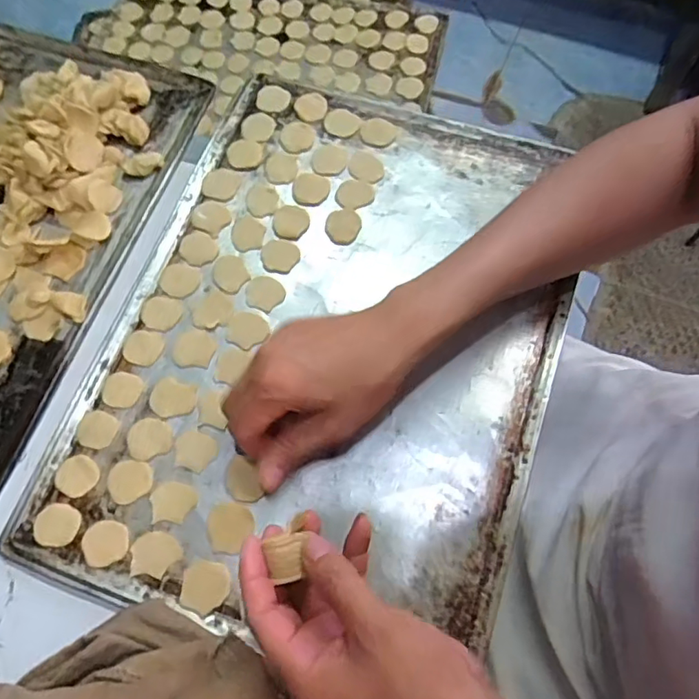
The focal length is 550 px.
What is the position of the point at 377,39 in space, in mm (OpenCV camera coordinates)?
(36, -406, 753)

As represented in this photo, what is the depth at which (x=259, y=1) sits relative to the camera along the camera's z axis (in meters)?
0.79

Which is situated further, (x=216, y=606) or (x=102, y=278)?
(x=102, y=278)

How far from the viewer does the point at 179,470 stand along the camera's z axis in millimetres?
397

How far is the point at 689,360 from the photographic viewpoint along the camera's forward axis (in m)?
1.26

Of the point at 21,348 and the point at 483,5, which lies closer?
the point at 21,348

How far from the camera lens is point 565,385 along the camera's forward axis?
0.58 metres

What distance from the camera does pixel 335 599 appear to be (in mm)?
292

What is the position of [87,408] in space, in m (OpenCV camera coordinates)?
(-0.199, 0.045, 0.413)

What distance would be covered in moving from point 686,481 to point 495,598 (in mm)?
149

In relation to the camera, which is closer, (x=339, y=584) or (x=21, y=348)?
(x=339, y=584)

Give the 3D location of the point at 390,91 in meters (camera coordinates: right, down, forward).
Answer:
(0.050, -0.320, 0.711)

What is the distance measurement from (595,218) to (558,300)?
0.08 meters

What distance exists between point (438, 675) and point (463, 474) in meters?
0.15

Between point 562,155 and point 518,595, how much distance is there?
380 mm

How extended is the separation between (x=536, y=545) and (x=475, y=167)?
0.33 meters

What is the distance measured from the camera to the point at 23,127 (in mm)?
476

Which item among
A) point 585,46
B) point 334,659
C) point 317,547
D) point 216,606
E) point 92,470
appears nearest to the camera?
point 334,659

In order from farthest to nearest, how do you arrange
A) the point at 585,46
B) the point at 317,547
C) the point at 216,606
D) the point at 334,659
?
1. the point at 585,46
2. the point at 216,606
3. the point at 317,547
4. the point at 334,659

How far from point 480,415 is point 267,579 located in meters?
0.19

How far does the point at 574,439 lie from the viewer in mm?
518

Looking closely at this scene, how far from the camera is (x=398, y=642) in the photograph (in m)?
0.27

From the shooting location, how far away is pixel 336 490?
39.2 cm
